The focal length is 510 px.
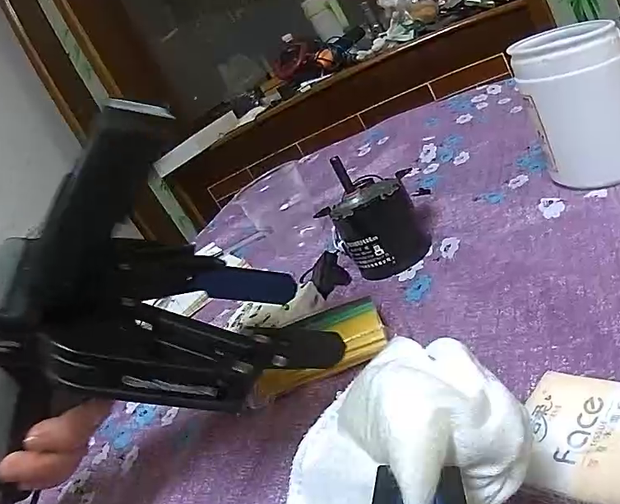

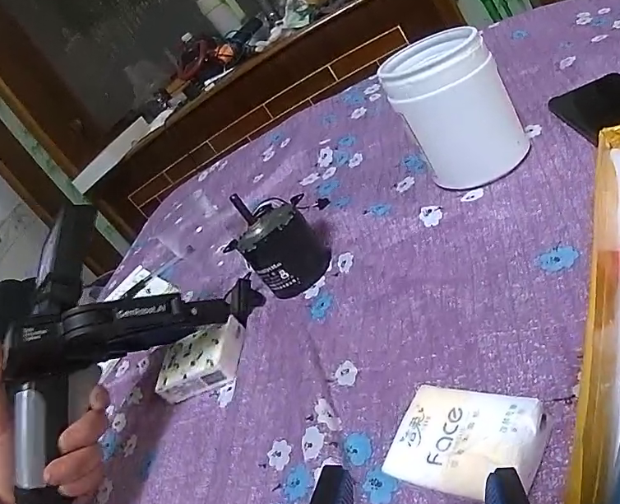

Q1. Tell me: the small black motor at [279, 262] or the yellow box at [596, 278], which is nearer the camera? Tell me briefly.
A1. Going with the yellow box.

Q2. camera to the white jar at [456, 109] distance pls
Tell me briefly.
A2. It's roughly 33.7 centimeters from the lens.

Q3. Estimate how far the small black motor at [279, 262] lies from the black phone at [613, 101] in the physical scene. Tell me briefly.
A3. They're about 29.7 centimeters apart.

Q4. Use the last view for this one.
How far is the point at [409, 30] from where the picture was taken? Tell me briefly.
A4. That's 119.1 centimeters.

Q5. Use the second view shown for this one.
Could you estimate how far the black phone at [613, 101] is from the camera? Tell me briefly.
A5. 34.7 centimeters, roughly.

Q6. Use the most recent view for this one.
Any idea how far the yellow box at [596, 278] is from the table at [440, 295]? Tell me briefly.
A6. approx 12.0 centimeters

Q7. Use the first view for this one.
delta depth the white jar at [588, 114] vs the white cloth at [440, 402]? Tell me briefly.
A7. 16.6 centimeters, approximately.

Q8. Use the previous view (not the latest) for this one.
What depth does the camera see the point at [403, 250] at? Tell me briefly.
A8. Looks like 34.6 centimeters.

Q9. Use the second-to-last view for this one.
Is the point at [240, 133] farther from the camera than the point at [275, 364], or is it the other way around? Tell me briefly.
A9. The point at [240, 133] is further away.

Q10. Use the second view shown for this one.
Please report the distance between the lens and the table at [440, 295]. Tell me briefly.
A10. Around 29.8 centimeters.

